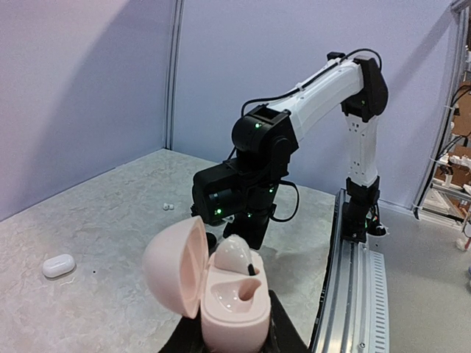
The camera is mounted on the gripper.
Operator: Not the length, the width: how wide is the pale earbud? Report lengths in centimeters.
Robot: 1.2 centimeters.
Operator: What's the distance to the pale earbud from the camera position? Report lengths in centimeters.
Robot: 8.3 centimeters.
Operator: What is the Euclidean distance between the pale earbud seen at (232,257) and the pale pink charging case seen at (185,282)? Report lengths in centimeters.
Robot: 2.1 centimeters.
